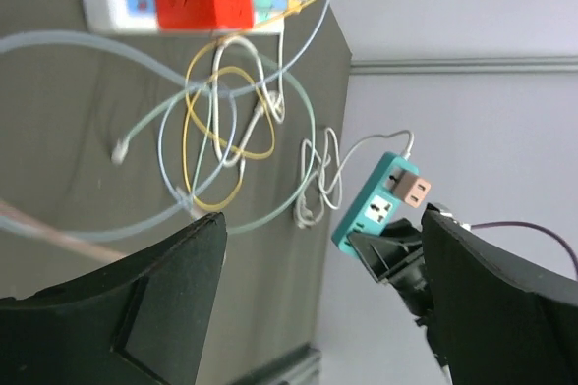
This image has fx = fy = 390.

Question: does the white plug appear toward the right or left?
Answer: left

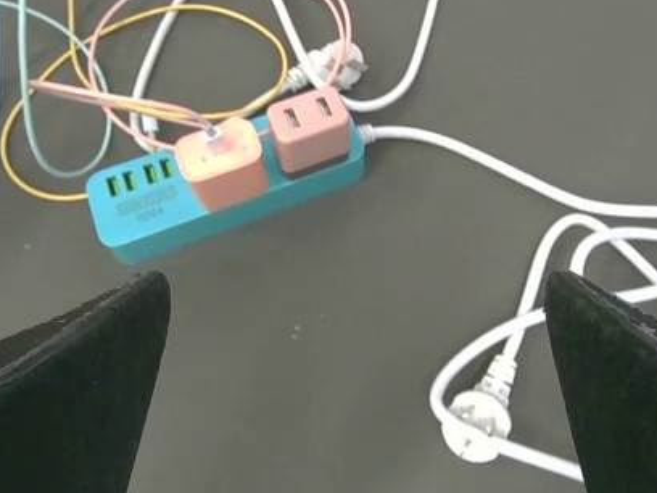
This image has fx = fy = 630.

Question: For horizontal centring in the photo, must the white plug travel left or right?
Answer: left

